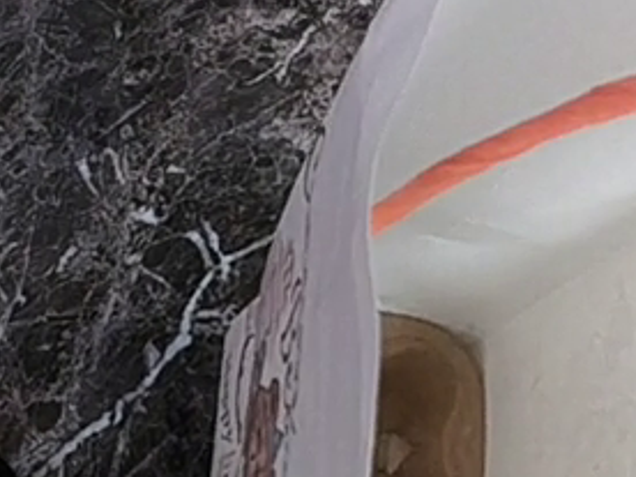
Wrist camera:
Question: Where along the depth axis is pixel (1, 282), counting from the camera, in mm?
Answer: 379 mm

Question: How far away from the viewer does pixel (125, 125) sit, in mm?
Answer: 425 mm

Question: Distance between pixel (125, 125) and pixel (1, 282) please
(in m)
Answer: 0.110 m

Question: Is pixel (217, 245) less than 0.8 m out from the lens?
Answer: yes

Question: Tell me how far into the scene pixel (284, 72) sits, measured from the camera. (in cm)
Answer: 45.2 cm

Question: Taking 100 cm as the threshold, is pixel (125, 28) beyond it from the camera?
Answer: no

